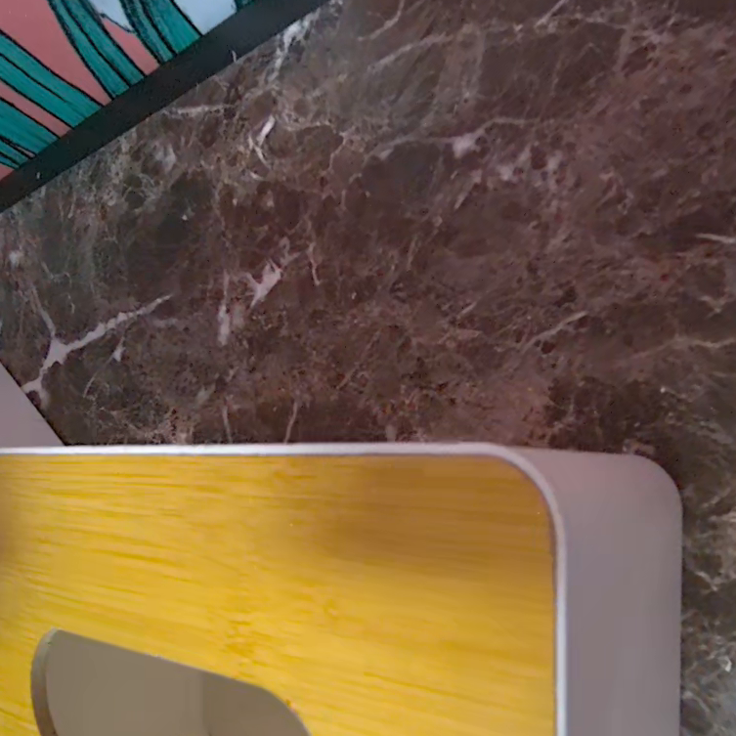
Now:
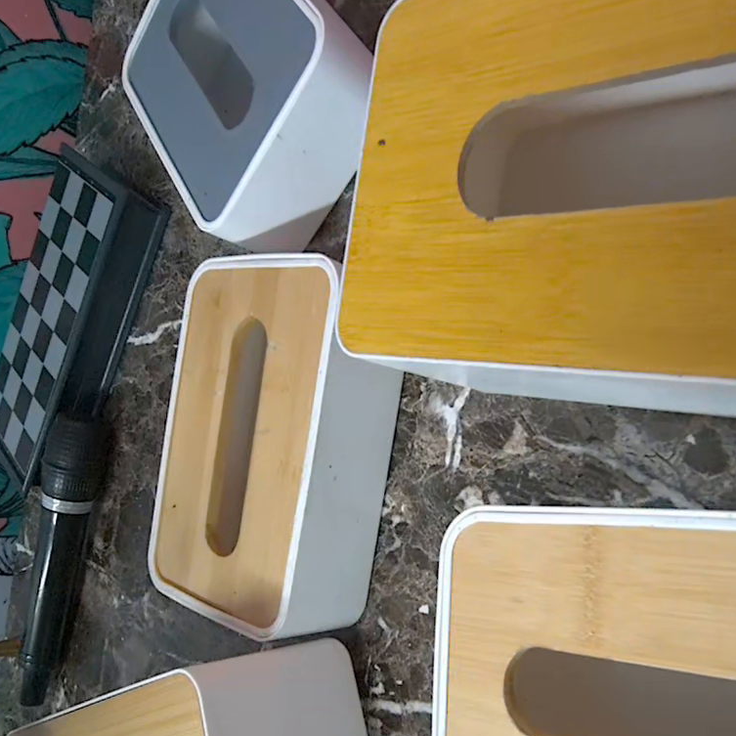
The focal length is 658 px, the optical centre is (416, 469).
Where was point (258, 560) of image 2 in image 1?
out of view
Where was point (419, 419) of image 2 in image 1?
out of view
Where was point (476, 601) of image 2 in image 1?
out of view
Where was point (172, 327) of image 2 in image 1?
out of view
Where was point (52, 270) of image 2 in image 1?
out of view
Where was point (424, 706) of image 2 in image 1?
out of view
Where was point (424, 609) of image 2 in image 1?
out of view
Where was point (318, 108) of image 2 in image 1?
out of view
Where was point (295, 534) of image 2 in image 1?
out of view
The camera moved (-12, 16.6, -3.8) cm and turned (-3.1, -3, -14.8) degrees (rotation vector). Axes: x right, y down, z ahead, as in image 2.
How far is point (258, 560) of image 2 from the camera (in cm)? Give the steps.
Same point in image 1: out of view, so can't triangulate
Depth by eye: about 32.6 cm
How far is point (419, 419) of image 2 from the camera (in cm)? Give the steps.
Same point in image 1: out of view, so can't triangulate
Depth by eye: about 34.4 cm
